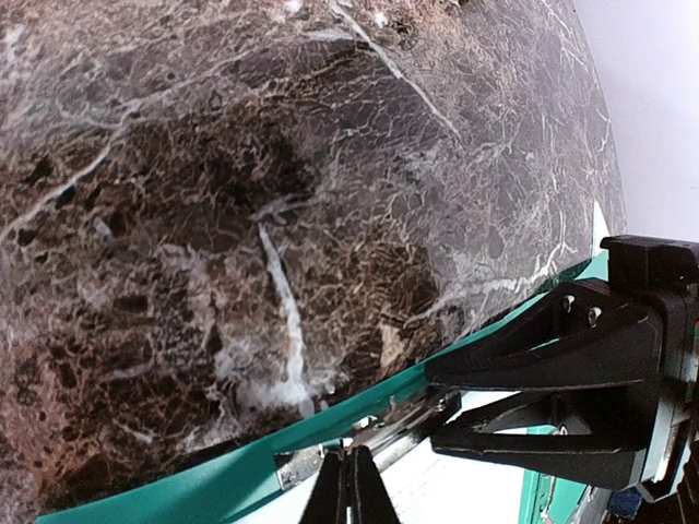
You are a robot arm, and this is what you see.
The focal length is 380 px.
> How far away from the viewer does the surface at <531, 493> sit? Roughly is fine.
21 cm.
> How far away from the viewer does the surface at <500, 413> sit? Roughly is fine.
13 cm.
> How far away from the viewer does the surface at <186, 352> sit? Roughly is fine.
8 cm.
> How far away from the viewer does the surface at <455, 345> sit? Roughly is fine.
15 cm.
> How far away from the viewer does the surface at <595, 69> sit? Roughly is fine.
44 cm.
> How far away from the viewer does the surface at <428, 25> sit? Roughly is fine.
15 cm.
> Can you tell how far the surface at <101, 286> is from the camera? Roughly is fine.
7 cm.
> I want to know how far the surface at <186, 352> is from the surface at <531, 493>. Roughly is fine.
26 cm.
